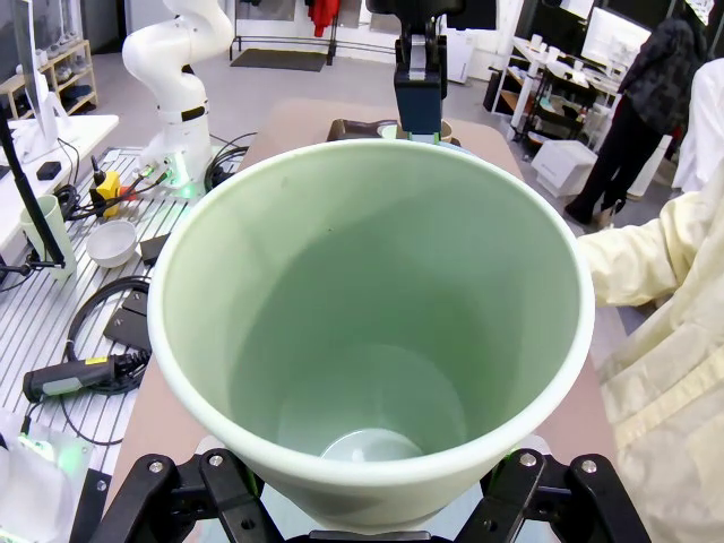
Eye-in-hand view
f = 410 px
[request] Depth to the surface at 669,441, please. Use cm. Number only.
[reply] 35.2
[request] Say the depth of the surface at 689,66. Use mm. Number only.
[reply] 1409
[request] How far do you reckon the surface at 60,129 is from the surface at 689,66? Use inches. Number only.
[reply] 106.5
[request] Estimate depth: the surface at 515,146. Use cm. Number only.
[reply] 290.5
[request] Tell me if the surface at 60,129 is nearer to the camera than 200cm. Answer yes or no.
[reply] yes
